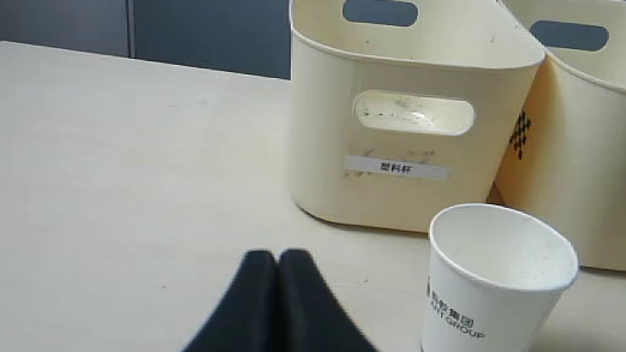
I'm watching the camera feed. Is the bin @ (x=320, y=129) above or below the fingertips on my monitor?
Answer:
Above
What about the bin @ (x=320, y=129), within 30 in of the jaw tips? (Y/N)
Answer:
Y
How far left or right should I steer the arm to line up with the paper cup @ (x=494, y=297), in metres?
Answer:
Right: 0.115 m
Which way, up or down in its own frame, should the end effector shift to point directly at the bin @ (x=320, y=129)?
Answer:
Down
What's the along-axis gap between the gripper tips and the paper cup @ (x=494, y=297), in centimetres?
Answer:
Approx. 16.0 cm
